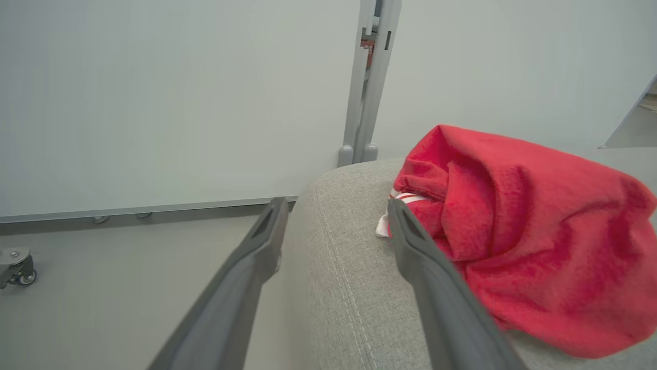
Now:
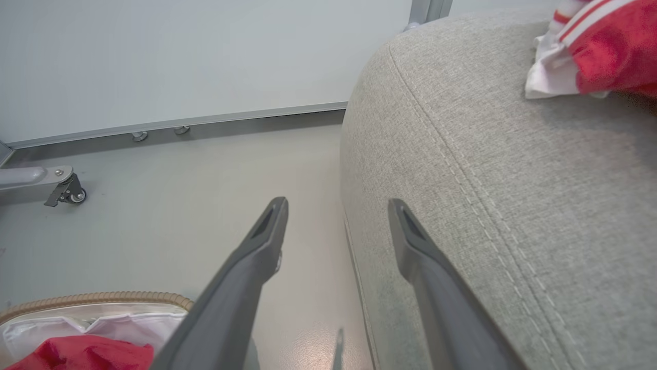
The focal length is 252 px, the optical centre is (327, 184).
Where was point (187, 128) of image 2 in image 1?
[148, 213]
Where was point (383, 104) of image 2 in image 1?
[308, 226]
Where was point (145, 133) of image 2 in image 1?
[106, 217]
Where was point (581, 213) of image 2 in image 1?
[390, 305]
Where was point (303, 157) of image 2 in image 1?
hidden
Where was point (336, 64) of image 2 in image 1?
[289, 170]
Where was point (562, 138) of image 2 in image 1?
[389, 262]
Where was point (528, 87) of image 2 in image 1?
[376, 232]
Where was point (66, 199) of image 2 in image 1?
[16, 281]
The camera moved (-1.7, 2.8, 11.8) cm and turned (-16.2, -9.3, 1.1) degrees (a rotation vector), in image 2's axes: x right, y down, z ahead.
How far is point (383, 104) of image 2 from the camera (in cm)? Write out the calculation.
Same point in image 1: (308, 226)
Lens distortion: small
Corrected for the turn = (308, 226) rotated by (16.2, 9.3, -1.1) degrees = (349, 154)
Disparity in y = 154 − 104 = 50 px
Pixels from centre = 154 − 184 = -30 px
Depth = (focal length × move down − pixels from centre × move ahead) ÷ disparity = (252 × 2.8 − (-30) × 11.8) ÷ 50 = (705.6 − (-354)) ÷ 50 = 1059.6 ÷ 50 = 21.2 cm
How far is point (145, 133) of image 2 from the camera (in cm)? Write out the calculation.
Same point in image 1: (106, 217)
Lens distortion: too large to triangulate
Depth ≈ 65.8 cm
